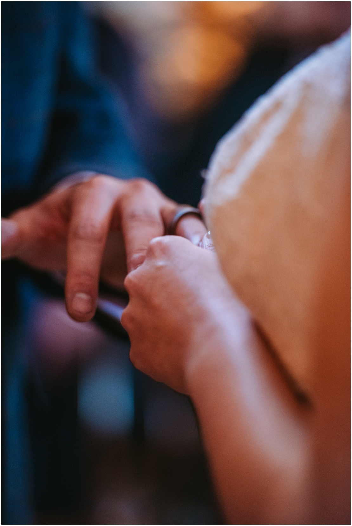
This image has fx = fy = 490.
Depth reading at the dark wedding ring, in cm?

27.7 centimetres

Before I go further, how long is the dark wedding ring, in cm?

2.0 centimetres

